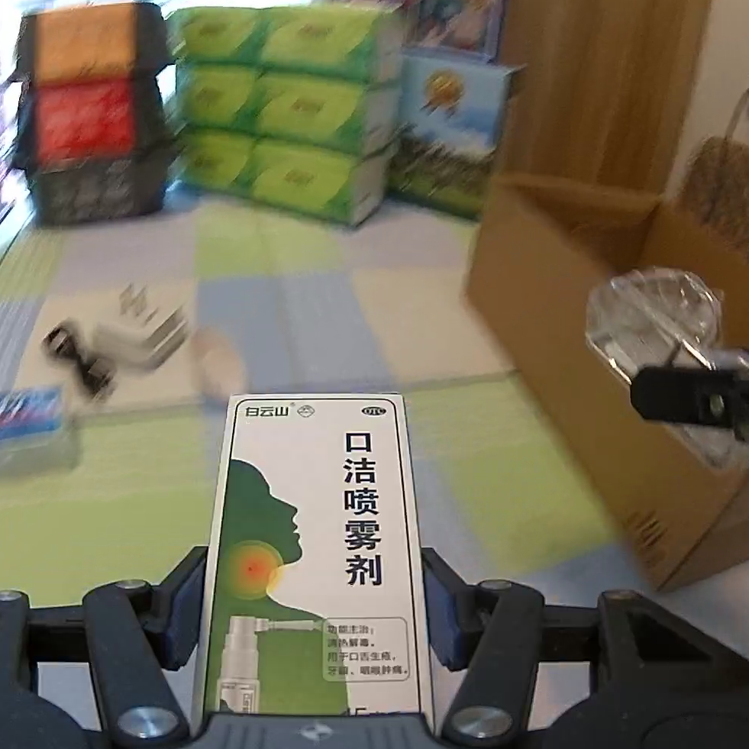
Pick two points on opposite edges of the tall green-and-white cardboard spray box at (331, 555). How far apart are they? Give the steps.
True size ~ 5.3 cm
Edge pixels: (208, 560), (421, 553)
Size in the image = sqrt((421 - 208)**2 + (560 - 553)**2) = 213 px
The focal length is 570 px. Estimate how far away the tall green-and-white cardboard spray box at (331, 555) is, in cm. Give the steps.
Distance = focal length * true size / size in the image = 570 * 5.3 / 213 = 14.2 cm
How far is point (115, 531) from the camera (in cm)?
31.1
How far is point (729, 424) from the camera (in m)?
0.134
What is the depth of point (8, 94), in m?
0.486
